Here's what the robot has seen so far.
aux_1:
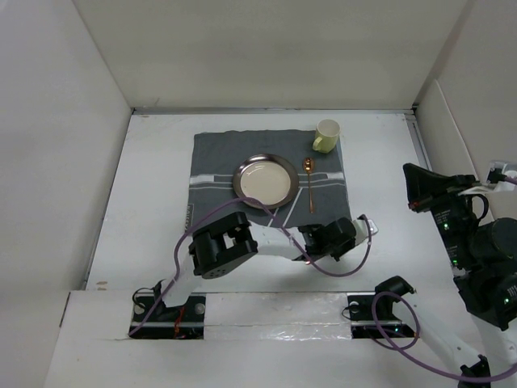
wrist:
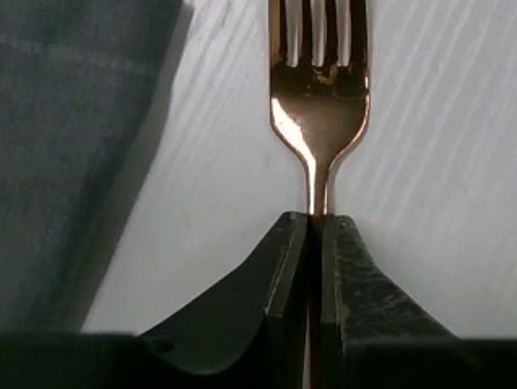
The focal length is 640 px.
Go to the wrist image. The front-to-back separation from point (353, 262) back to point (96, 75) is 39 mm.
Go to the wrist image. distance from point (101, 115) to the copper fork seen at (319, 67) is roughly 51 mm
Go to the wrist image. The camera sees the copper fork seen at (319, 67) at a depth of 147 mm.
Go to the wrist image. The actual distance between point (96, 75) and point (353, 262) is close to 76 mm.
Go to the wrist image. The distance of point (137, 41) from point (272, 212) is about 50 mm.
